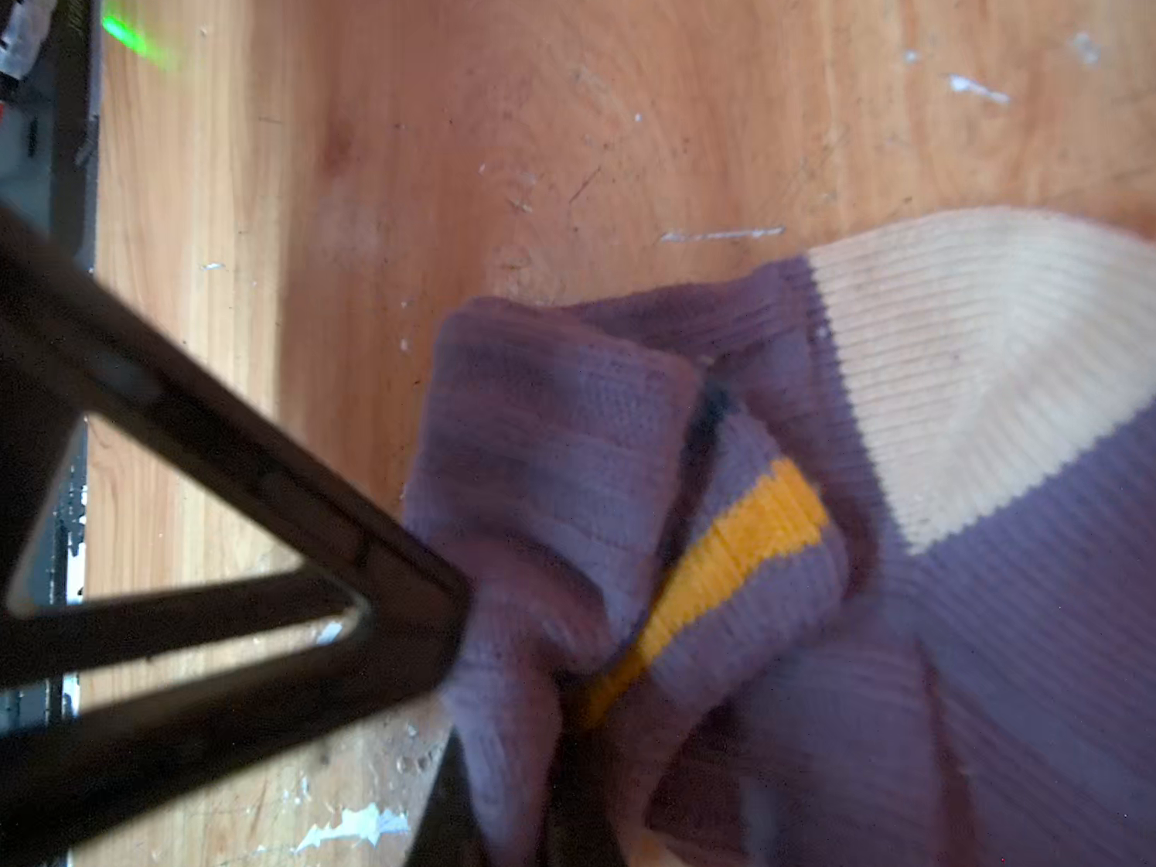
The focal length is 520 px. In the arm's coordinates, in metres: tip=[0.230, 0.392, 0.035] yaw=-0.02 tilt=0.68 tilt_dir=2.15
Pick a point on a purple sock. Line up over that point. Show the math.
Purple sock: at (1040, 631)
Going straight down, the gripper lands at: (542, 680)
Gap right in the image ≈ 0.078 m
Gap up in the image ≈ 0.022 m
Image right, in the arm's axes = (cos(yaw), sin(yaw)) = (cos(-0.02), sin(-0.02)) = (1.000, -0.020)
Image up, in the arm's axes = (-sin(yaw), cos(yaw)) = (0.020, 1.000)
Move = gap right × image right + gap up × image up = 0.078 × (1.000, -0.020) + 0.022 × (0.020, 1.000) = (0.078, 0.020) m
New position = tip + move = (0.230, 0.392) + (0.078, 0.020) = (0.308, 0.412) m
Length of the move = √(0.078² + 0.020²) = 0.081 m
Lined up to begin with (within 0.02 m)? 0.081 ≥ 0.02, so no
